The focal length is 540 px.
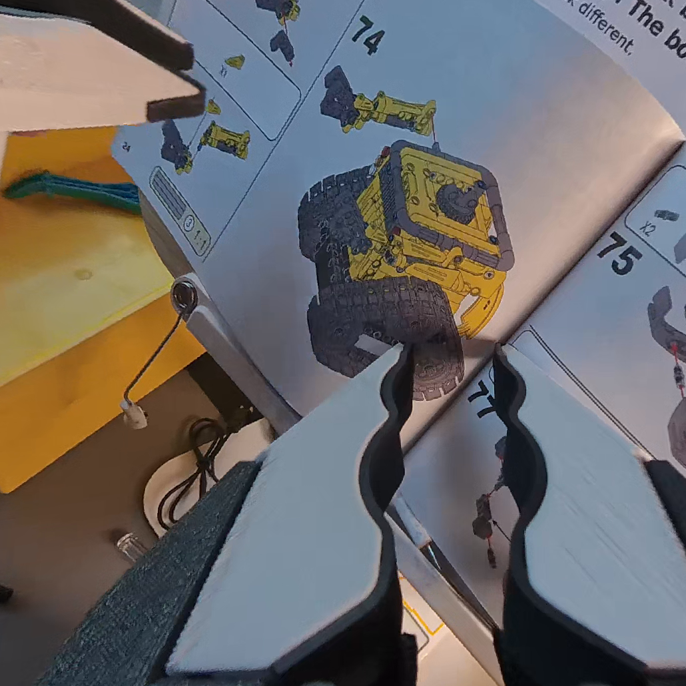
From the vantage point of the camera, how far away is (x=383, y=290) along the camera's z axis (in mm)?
158

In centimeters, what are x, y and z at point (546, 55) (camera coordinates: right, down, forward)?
(4.9, -6.6, 12.6)

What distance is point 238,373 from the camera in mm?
194

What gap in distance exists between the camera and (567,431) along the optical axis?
0.094m

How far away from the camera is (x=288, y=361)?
7.02 inches

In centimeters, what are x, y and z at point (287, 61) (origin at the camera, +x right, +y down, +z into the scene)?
(-1.3, -8.4, 18.4)

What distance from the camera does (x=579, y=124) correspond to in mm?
125

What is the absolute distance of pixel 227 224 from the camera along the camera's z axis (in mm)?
198

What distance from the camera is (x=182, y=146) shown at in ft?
0.710

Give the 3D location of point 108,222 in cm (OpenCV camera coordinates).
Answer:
(-16.3, -8.3, 45.9)

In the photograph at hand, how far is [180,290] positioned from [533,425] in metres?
0.148

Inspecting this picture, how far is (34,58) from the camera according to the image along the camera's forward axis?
13.1cm

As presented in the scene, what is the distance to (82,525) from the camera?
1.015 ft
